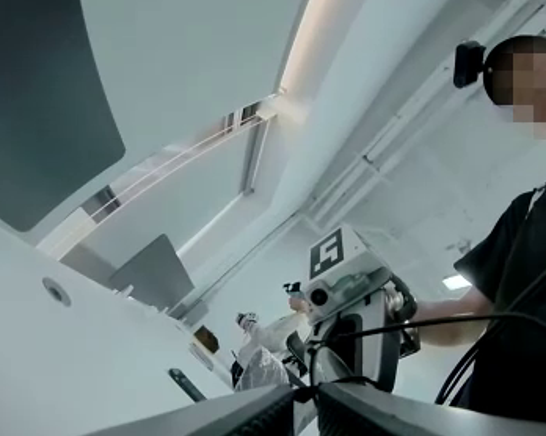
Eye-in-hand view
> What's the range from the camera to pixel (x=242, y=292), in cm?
297.9 cm.
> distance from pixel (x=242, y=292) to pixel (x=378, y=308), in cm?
Around 298.8 cm.
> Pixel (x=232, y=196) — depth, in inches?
Somewhere near 68.9 in.
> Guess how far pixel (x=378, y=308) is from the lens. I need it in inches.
6.7 in.
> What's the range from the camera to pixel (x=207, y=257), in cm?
I'd estimate 161.1 cm.
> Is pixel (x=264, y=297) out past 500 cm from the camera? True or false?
False.
